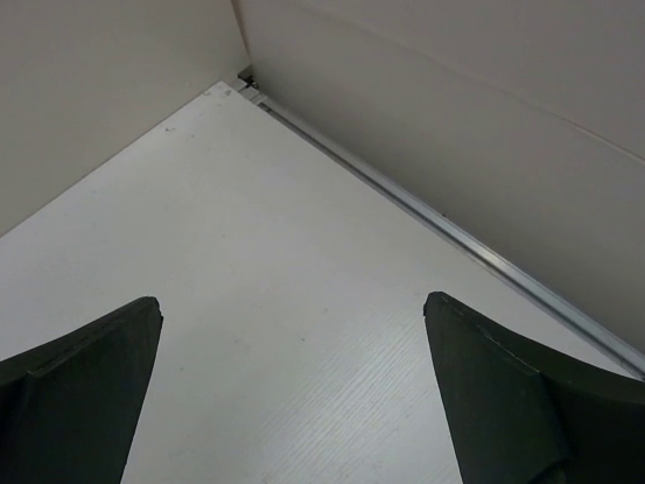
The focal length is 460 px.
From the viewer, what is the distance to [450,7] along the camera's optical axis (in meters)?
0.355

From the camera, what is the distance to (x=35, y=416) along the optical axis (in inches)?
3.18

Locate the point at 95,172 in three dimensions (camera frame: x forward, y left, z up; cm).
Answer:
(60.5, 30.4, 9.4)

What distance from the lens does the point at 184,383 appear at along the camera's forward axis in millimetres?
439

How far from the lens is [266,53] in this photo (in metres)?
0.628

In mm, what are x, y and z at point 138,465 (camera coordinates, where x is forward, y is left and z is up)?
(405, 166, -201)

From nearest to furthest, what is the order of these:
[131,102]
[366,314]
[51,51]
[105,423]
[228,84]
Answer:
[105,423], [366,314], [51,51], [131,102], [228,84]

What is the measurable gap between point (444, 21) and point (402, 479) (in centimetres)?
36.9

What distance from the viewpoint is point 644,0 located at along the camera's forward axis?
258mm

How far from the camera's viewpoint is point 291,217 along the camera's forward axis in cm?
52.5

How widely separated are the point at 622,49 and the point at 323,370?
330mm

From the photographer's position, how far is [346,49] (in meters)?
0.489

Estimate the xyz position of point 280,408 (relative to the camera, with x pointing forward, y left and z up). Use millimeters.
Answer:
(414, 38, -151)

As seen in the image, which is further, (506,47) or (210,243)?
(210,243)

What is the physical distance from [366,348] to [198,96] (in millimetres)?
438

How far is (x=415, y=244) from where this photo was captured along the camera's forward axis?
48.4 cm

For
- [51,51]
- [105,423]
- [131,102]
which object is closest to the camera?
[105,423]

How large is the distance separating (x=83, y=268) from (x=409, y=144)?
0.402 metres

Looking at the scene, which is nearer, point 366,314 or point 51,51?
point 366,314

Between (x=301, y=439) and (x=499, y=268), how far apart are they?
26.0 cm

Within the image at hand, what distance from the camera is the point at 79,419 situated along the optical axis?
9.6cm

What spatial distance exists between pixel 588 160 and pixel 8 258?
0.625 m
